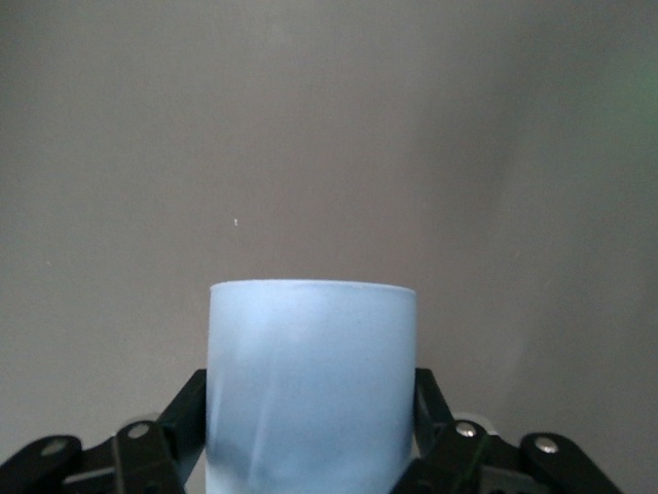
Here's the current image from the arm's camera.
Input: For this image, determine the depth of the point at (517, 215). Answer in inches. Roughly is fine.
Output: 17 inches.
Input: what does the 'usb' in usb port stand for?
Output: universal serial bus
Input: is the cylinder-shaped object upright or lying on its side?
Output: it's upright
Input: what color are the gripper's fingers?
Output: the gripper's fingers are black.
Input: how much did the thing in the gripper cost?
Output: can't tell from the photo
